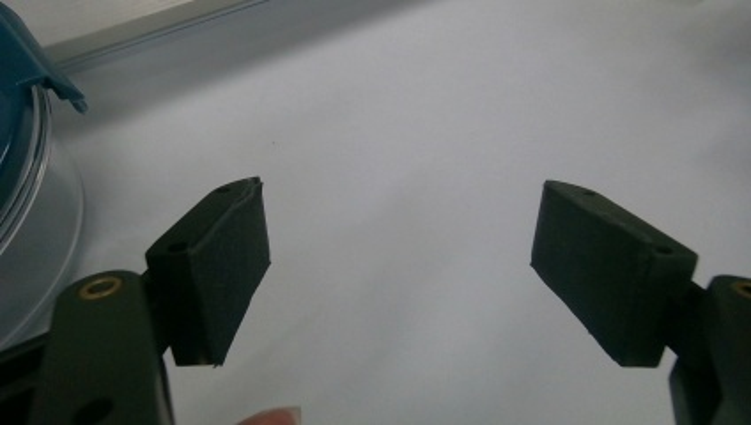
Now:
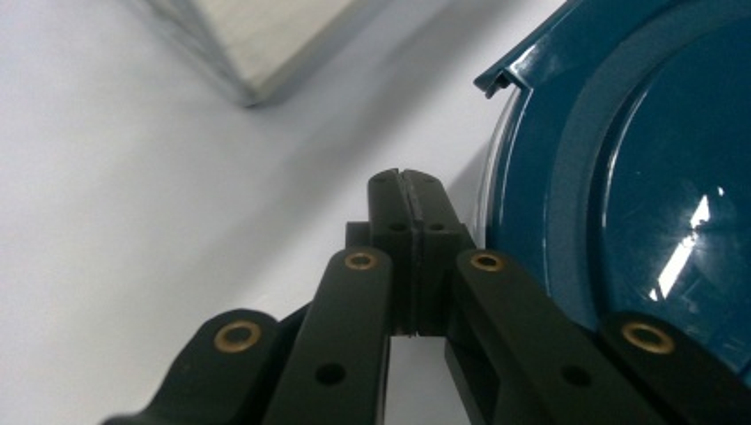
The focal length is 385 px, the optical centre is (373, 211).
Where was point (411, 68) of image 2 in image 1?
[148, 86]
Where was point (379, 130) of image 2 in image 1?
[97, 119]
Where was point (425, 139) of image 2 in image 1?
[129, 132]
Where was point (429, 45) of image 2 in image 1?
[171, 76]
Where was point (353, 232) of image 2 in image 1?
on the gripper
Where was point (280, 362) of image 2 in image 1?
on the gripper
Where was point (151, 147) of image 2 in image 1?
out of view
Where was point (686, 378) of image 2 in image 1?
on the gripper
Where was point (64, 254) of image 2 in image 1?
out of view
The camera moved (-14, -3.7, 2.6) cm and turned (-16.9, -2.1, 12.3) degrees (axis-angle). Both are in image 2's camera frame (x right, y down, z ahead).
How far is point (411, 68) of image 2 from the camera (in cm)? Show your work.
In image 1: (148, 86)
Lens distortion: small
Without the rotation = (148, 86) rotated by (16.9, 2.1, -12.3) degrees = (102, 8)
Disparity in x = 102 − 411 = -309 px
Pixels from centre = 102 − 373 = -271 px
Depth = (focal length × move right − pixels from centre × move ahead) ÷ disparity = (385 × (-14) − (-271) × 2.6) ÷ (-309) = (-5390 − (-704.6)) ÷ (-309) = -4685.4 ÷ (-309) = 15.2 cm
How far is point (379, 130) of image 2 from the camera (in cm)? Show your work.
In image 1: (97, 119)
Lens distortion: small
Without the rotation = (97, 119) rotated by (16.9, 2.1, -12.3) degrees = (66, 59)
Disparity in x = 66 − 379 = -313 px
Pixels from centre = 66 − 373 = -307 px
Depth = (focal length × move right − pixels from centre × move ahead) ÷ disparity = (385 × (-14) − (-307) × 2.6) ÷ (-313) = (-5390 − (-798.2)) ÷ (-313) = -4591.8 ÷ (-313) = 14.7 cm
